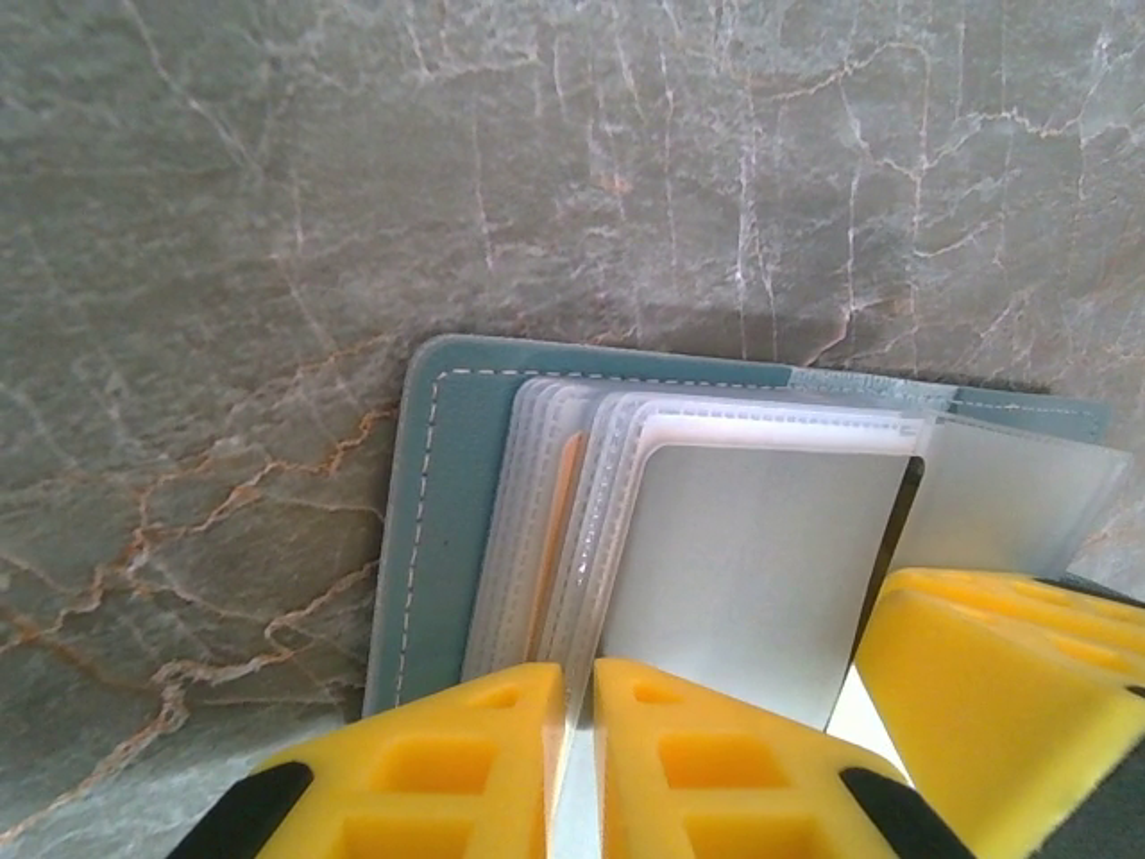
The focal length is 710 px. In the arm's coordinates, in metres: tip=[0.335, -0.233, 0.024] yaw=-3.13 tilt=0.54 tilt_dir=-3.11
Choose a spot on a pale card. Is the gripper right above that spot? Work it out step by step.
Pale card: at (752, 573)
Spot straight below the gripper: (570, 688)
Gap right in the image ≈ 0.030 m
Gap up in the image ≈ 0.009 m
Image right, in the arm's axes = (cos(yaw), sin(yaw)) = (cos(-3.13), sin(-3.13)) = (-1.000, -0.012)
Image up, in the arm's axes = (-sin(yaw), cos(yaw)) = (0.012, -1.000)
Move = gap right × image right + gap up × image up = 0.030 × (-1.000, -0.012) + 0.009 × (0.012, -1.000) = (-0.030, -0.009) m
Target = tip + move = (0.335, -0.233) + (-0.030, -0.009) = (0.305, -0.242) m
Length of the move = √((-0.030)² + (-0.009)²) = 0.031 m
Lined up (within 0.02 m)? 0.031 ≥ 0.02, so no
